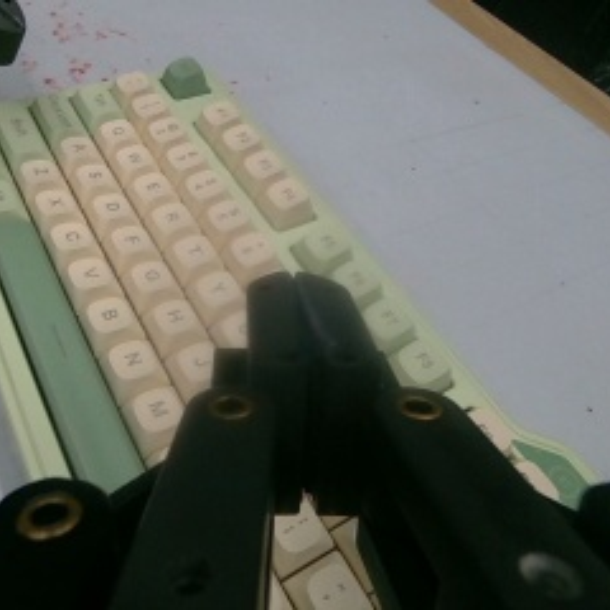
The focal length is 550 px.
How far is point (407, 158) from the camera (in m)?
0.319
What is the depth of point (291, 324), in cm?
9.2
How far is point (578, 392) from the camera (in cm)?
23.4
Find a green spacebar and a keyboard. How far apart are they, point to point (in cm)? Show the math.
Green spacebar: at (97, 446), depth ≈ 15.6 cm
Keyboard: at (128, 199), depth ≈ 22.3 cm
Gap in the image plane ≈ 8.3 cm
Depth gap = 22.3 - 15.6 = 6.7 cm
Straight-line distance = sqrt(gap in the image plane^2 + depth gap^2) = sqrt(8.3^2 + 6.7^2) = 10.7 cm
